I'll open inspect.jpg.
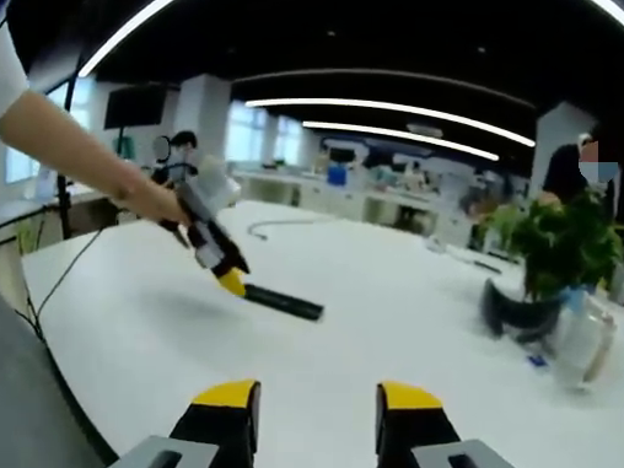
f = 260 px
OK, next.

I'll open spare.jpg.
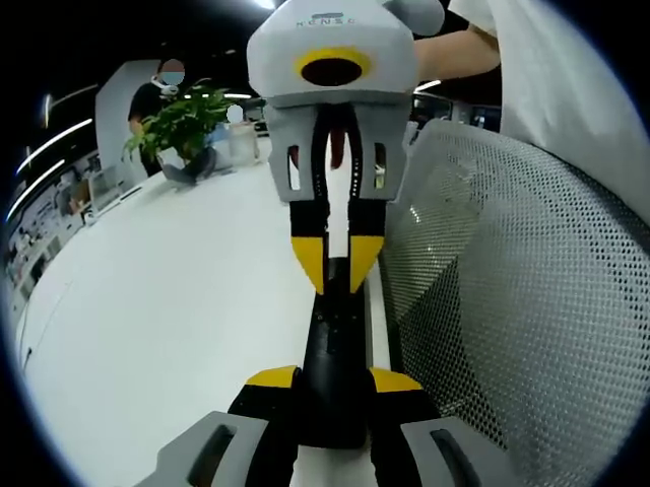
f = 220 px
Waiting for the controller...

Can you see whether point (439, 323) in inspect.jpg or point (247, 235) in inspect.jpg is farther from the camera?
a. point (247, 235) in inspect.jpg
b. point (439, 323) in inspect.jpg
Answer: a. point (247, 235) in inspect.jpg
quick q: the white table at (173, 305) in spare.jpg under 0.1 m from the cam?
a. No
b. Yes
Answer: a. No
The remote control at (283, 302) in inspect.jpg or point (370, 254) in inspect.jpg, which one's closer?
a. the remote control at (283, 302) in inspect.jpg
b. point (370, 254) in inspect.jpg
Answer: a. the remote control at (283, 302) in inspect.jpg
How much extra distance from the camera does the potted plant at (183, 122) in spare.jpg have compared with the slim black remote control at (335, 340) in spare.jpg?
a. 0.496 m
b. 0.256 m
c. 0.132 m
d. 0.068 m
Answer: b. 0.256 m
